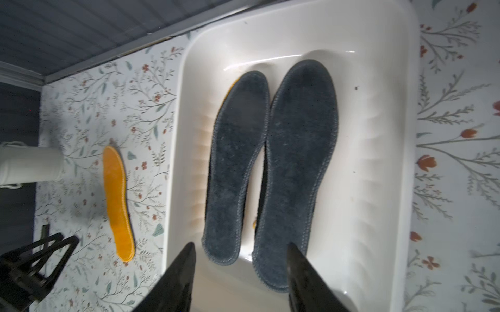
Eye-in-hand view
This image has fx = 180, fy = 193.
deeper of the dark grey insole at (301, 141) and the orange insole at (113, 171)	orange insole
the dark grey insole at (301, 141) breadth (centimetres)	6.7
